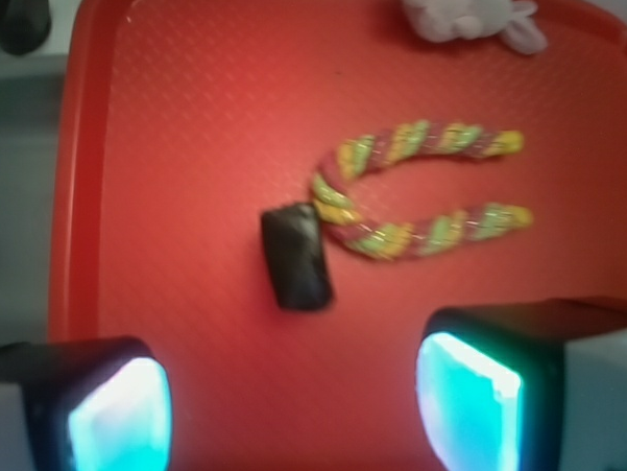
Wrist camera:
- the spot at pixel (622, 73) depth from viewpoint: 8.9 in.
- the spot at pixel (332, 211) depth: 6.6 in.
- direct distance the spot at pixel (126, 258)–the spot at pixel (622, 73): 13.6 in.
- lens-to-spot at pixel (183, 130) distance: 7.2 in.
